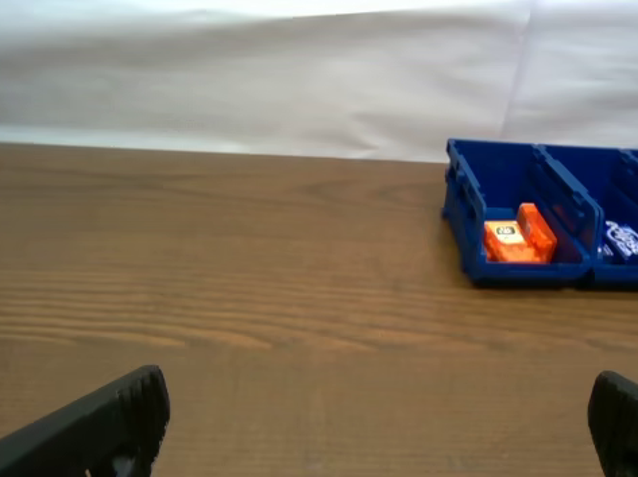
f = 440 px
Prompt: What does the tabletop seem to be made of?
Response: The tabletop seems to be made of wood.

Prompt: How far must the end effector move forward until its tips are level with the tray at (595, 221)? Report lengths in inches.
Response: 10.4 in

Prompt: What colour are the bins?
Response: The bins are dark blue.

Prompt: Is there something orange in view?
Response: Yes, there is.

